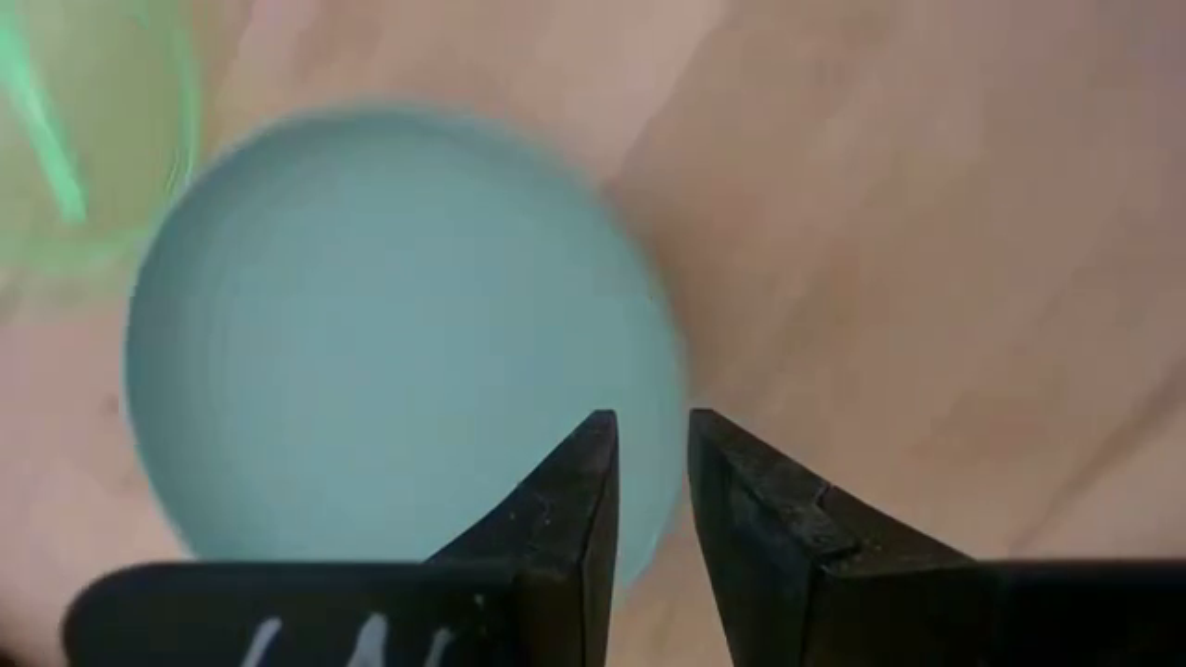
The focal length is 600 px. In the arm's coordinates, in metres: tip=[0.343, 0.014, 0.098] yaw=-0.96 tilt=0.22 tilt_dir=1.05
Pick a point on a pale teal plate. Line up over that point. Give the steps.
Pale teal plate: pixel (401, 308)
Going straight down, the gripper lands at: (655, 351)
Gap right in the image ≈ -0.093 m
Gap up in the image ≈ 0.014 m
Image right, in the arm's axes = (cos(yaw), sin(yaw)) = (cos(-0.96), sin(-0.96)) = (0.574, -0.819)
Image up, in the arm's axes = (-sin(yaw), cos(yaw)) = (0.819, 0.574)
Move = gap right * image right + gap up * image up = -0.093 * (0.574, -0.819) + 0.014 * (0.819, 0.574) = (-0.042, 0.084) m
Target = tip + move = (0.343, 0.014) + (-0.042, 0.084) = (0.301, 0.098) m
Length of the move = sqrt((-0.042)^2 + 0.084^2) = 0.094 m
Lined up already (within 0.02 m)? 0.094 >= 0.02, so no
